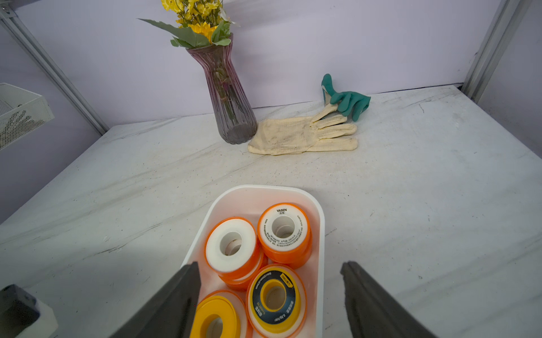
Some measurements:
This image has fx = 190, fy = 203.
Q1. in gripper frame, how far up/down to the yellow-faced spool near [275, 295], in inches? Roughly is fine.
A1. down by 5 inches

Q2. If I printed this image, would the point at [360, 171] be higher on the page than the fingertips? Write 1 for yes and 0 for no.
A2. 1

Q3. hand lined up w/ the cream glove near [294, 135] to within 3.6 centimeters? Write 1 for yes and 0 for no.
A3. 0

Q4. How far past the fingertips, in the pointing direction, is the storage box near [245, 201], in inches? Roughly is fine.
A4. 8 inches

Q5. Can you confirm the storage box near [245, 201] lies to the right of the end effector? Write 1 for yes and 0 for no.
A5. 0

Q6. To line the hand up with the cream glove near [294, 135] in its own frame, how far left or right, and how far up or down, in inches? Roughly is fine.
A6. right by 2 inches; down by 2 inches

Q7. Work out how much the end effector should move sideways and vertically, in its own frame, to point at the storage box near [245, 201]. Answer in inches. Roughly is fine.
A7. left by 2 inches; down by 4 inches

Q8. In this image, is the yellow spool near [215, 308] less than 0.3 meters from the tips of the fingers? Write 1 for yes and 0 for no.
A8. 1

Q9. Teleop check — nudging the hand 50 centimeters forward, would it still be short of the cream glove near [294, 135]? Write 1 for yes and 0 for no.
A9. 0

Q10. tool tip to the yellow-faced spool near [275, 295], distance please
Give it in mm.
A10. 150 millimeters

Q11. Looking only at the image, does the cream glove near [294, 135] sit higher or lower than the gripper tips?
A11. higher

